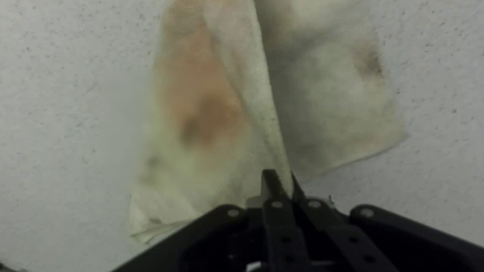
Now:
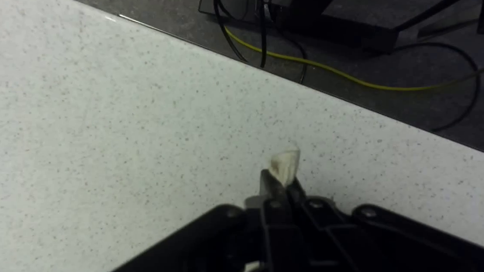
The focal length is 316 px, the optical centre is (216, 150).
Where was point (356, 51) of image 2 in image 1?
out of view
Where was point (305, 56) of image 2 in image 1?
out of view
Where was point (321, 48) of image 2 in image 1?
out of view
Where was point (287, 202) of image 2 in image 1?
on the gripper
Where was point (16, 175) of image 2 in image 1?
out of view
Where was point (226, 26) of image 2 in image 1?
out of view
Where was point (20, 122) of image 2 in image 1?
out of view
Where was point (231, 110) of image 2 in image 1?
out of view
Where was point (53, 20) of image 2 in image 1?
out of view
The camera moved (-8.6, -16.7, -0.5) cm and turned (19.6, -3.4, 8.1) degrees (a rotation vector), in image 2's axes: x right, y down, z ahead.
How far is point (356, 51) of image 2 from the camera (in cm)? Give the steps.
In image 1: out of view, so can't triangulate
Estimated depth ~ 103.9 cm
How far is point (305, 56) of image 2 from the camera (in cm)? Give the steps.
In image 1: out of view, so can't triangulate
Estimated depth ~ 106.8 cm
